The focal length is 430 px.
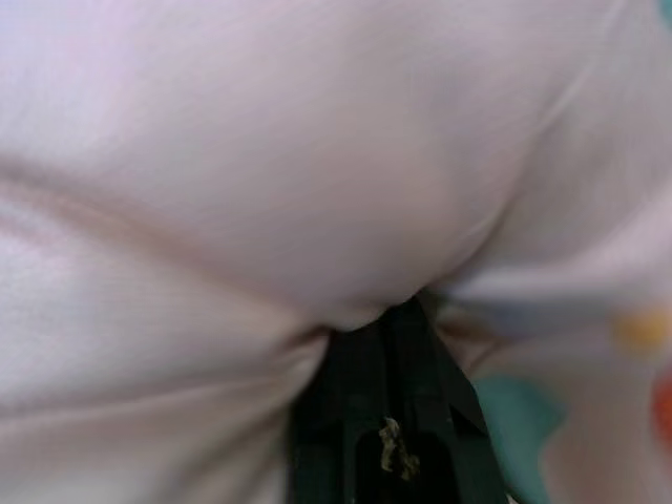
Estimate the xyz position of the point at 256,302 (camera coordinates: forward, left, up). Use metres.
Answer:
(0.062, 0.011, -0.008)

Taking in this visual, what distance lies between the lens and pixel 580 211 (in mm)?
73

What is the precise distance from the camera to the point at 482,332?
0.088 metres

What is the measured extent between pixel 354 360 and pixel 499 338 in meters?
0.039

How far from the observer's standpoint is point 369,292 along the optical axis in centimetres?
6.8

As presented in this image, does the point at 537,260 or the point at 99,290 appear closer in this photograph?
the point at 99,290

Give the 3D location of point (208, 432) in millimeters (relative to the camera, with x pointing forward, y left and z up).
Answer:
(61, 18, -26)

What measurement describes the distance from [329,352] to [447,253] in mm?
25

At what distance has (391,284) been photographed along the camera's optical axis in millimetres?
69

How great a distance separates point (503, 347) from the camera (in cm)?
9.0

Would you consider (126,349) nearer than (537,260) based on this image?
Yes

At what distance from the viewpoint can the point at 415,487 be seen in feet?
0.199

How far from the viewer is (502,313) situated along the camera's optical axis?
0.082 m

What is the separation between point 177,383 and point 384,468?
3.1 cm

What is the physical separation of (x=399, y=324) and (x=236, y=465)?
1.27 inches

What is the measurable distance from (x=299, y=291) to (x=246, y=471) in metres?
0.028

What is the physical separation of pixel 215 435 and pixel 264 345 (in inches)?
0.57

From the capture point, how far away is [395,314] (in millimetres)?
71

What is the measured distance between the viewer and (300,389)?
0.065 metres

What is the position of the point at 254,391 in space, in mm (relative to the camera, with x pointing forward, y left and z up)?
(63, 12, -21)
